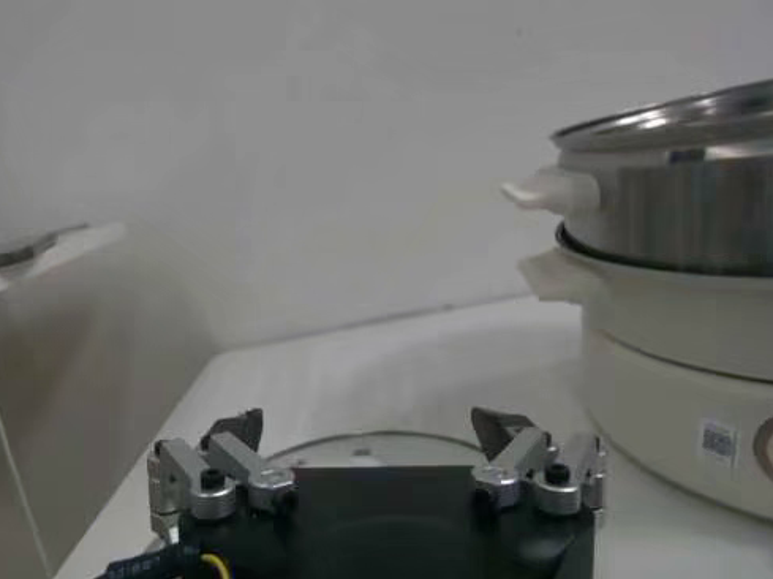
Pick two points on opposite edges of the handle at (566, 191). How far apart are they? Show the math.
True span ≈ 5.0 cm
Endpoints: (519, 183), (599, 198)
Span in pixels = √((599 - 519)² + (198 - 183)²) = 81 px
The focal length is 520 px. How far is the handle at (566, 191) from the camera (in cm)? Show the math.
Depth = focal length × true span / span in pixels = 520 × 5.0 / 81 = 32.1 cm
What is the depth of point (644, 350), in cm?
29.7
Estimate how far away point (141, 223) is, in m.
0.71
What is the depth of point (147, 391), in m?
0.78
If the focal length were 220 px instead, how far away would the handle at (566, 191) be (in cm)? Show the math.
Depth = focal length × true span / span in pixels = 220 × 5.0 / 81 = 13.6 cm
